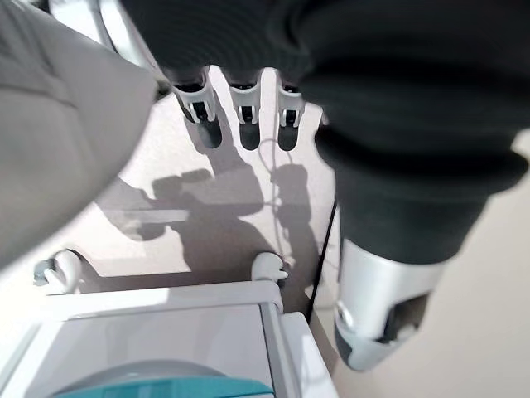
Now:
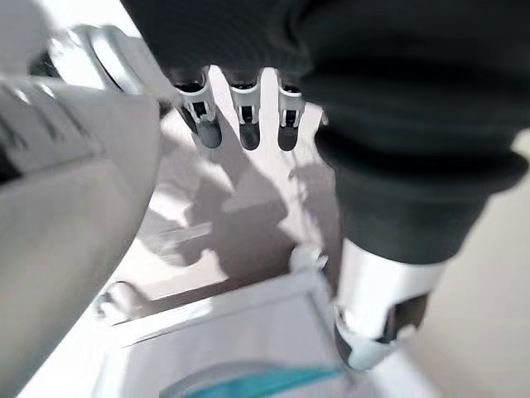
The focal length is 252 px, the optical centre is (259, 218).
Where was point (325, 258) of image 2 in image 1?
[286, 270]
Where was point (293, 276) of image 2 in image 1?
[251, 283]
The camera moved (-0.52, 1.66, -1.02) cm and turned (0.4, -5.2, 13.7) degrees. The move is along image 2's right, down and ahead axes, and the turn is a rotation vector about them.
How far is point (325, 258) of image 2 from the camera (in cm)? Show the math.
Same point in image 1: (286, 270)
Lens distortion: small
With the camera's turn undone = (286, 270) rotated by (-0.4, 5.2, -13.7) degrees = (321, 262)
Shift in x = 321 - 325 = -4 px, too small to triangulate
Estimated depth: about 76.9 cm
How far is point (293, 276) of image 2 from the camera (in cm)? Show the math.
Same point in image 1: (251, 283)
Lens distortion: small
With the camera's turn undone = (251, 283) rotated by (-0.4, 5.2, -13.7) degrees = (290, 282)
Shift in y = 282 - 276 = 6 px, too small to triangulate
Estimated depth: about 68.6 cm
